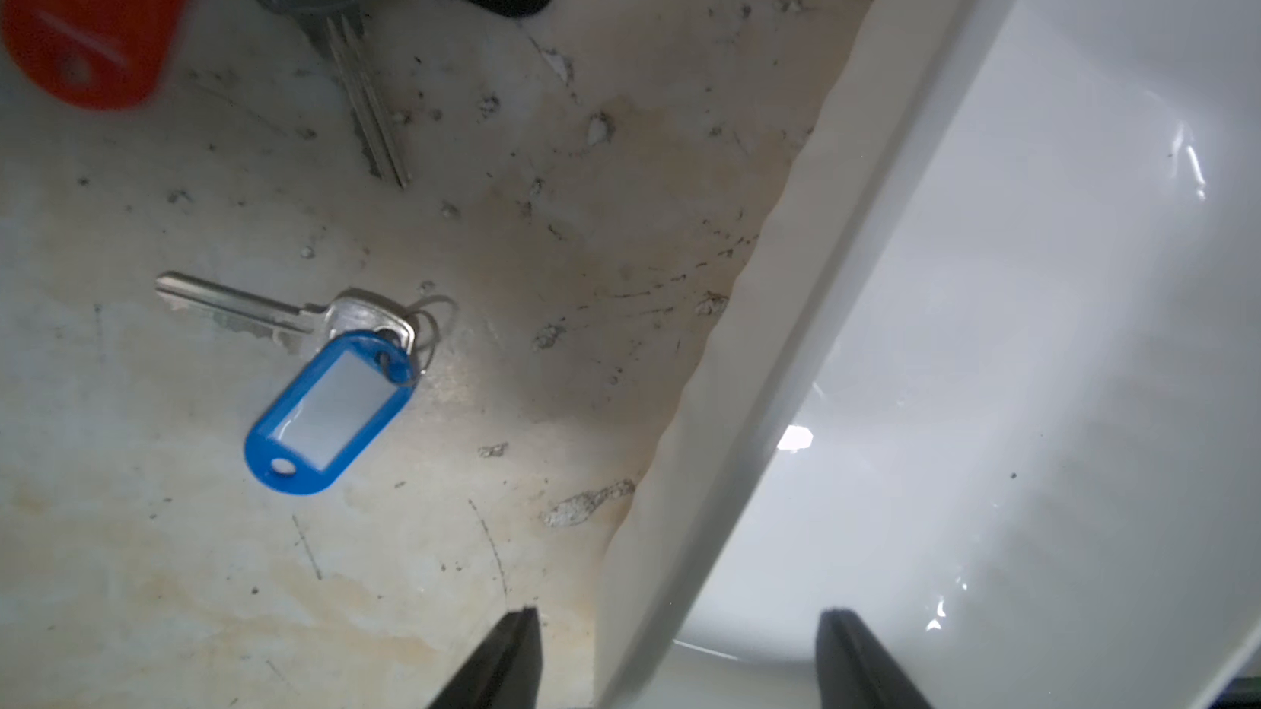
Input: Of the right or left border of the picture, which does the blue tag at [348, 393] sit away from?
Output: right
Input: Which border of the image, right or left, is nearer to the blue tag at [348, 393]?
Output: left
Input: With columns numbered from the left edge, is the column shift that would bring the key at [297, 327] to the centre negative or positive?
Output: positive
